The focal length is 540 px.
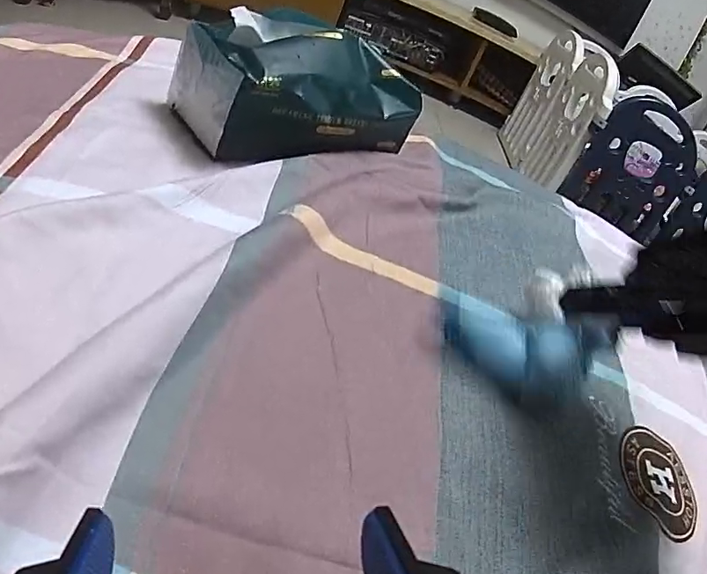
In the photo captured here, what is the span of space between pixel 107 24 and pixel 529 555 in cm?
220.5

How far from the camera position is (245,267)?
24.7 centimetres

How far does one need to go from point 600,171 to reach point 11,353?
1655 mm

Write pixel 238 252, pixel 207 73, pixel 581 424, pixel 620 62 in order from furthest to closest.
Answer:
pixel 620 62 → pixel 207 73 → pixel 581 424 → pixel 238 252

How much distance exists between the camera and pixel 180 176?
0.988ft

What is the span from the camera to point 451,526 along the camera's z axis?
203 mm

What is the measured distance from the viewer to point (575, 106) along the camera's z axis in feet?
5.233

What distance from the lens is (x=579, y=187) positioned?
5.120 feet

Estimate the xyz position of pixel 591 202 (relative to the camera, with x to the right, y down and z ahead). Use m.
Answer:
(0.755, -0.285, 1.584)

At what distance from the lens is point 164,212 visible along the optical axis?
265mm

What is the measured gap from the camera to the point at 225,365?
0.702 ft

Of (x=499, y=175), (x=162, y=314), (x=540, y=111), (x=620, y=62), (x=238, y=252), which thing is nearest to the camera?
(x=162, y=314)

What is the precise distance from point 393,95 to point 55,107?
0.235 m

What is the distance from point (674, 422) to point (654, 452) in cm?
5.6

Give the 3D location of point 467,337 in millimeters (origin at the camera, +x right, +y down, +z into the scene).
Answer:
(63, 26, 295)

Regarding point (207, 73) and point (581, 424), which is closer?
point (581, 424)

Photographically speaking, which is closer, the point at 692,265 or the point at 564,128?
the point at 692,265

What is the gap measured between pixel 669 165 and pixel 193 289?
166.8 cm

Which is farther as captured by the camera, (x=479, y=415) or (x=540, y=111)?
(x=540, y=111)

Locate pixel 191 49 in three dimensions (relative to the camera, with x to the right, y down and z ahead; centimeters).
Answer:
(-9.9, -16.4, 33.1)

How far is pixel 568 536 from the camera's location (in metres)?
0.224

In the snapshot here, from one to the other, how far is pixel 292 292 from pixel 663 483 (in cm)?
25.6

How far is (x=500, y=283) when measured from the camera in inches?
13.93
